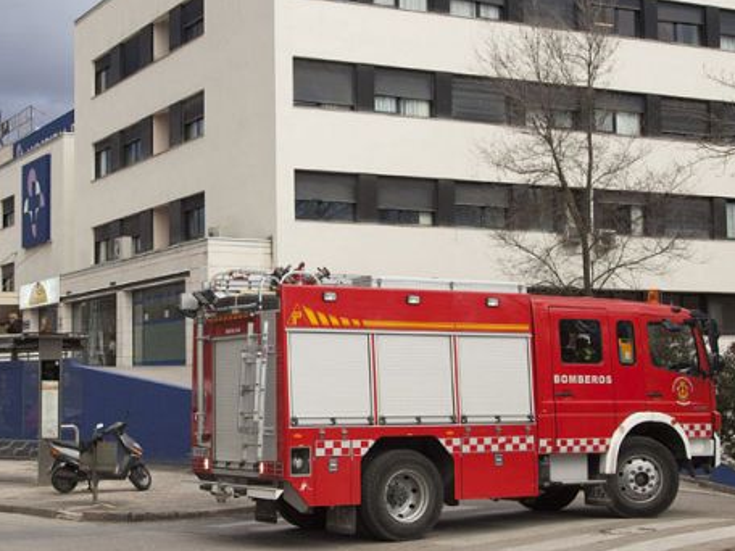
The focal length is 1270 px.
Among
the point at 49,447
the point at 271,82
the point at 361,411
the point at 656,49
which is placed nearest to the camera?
the point at 361,411

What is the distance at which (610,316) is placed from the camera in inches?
646

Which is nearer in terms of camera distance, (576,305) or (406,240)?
(576,305)

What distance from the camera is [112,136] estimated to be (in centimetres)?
4229

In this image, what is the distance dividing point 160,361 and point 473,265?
30.6 ft

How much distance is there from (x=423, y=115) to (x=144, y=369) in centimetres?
1037

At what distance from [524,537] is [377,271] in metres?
19.1

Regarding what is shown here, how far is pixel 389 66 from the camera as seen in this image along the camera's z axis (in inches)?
1347

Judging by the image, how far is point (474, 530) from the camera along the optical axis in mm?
15741

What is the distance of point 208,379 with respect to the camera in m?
15.4

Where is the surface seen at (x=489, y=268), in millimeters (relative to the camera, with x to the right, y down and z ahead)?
(3368, -203, 35055)

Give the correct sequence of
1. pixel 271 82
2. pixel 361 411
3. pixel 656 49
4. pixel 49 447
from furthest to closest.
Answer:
pixel 656 49
pixel 271 82
pixel 49 447
pixel 361 411

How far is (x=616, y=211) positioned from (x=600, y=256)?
2.08m

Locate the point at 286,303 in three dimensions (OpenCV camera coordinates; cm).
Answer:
(-91, 31, 1416)

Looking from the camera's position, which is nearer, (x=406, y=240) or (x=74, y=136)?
(x=406, y=240)

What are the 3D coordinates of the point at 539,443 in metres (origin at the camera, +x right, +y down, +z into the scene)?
(2.10, 2.06, 15.57)

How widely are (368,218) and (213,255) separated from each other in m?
4.30

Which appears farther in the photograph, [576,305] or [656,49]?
[656,49]

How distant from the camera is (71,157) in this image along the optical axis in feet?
150

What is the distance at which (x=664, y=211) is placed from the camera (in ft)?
109

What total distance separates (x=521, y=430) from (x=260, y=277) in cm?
374

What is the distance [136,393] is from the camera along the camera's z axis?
26.6 m

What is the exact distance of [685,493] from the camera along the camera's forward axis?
20.3m
